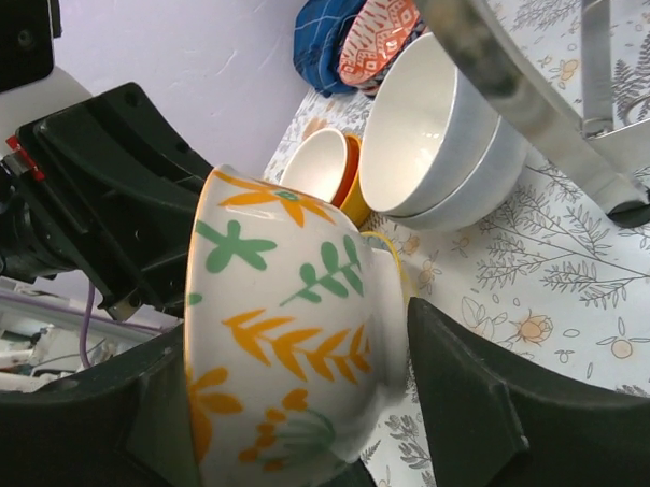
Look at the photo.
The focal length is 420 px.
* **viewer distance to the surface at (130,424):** 0.069 meters
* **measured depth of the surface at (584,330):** 0.222 meters
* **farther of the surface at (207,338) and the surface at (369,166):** the surface at (369,166)
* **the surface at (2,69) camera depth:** 0.178 meters
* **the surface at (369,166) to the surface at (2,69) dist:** 0.226 meters
